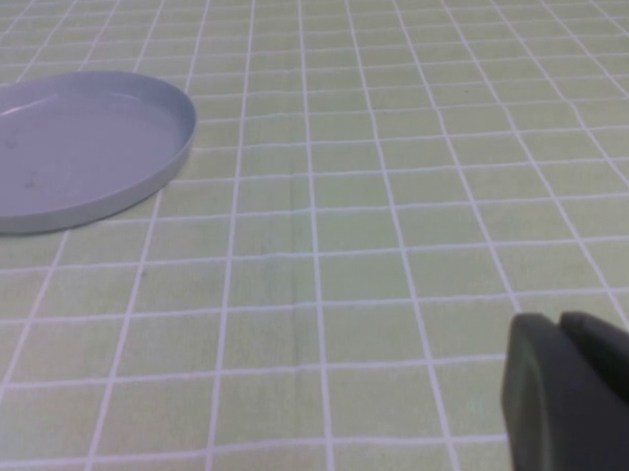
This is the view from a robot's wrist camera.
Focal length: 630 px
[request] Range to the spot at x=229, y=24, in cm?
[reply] I'd say 56.6 cm.
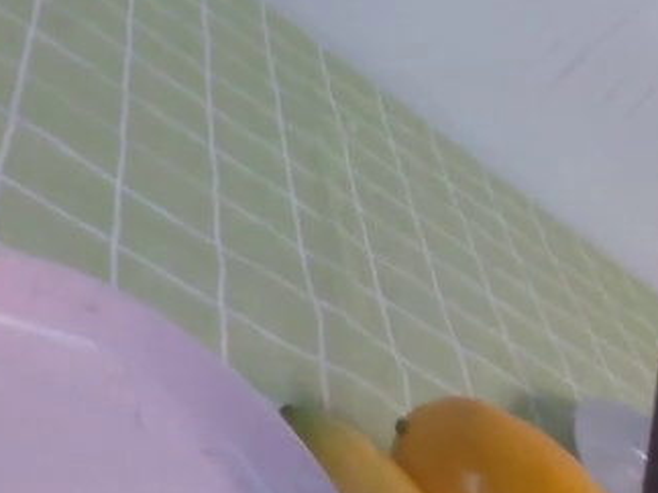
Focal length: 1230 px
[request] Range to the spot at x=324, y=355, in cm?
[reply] I'd say 48.2 cm.
